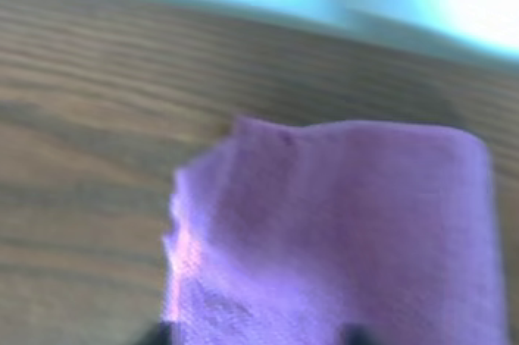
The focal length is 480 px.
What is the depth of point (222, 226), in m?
0.20
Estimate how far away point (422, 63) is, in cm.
26.5
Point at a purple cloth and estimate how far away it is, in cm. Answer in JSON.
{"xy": [334, 234], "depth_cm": 20.4}
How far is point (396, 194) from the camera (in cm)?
20.2
